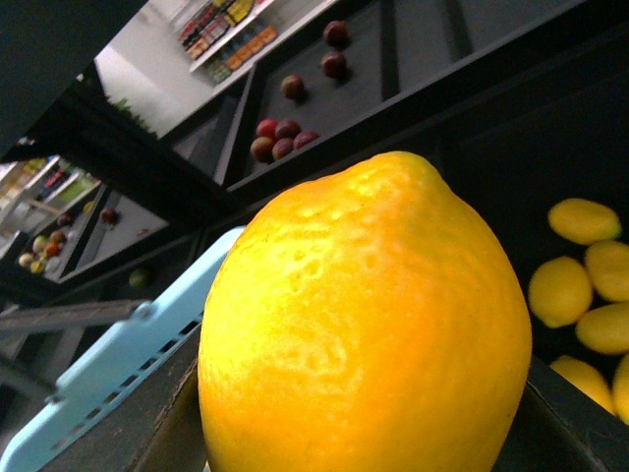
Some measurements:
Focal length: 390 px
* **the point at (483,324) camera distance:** 6.2 centimeters
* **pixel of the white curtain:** white curtain not visible
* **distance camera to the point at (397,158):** 7.5 centimeters
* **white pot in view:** no
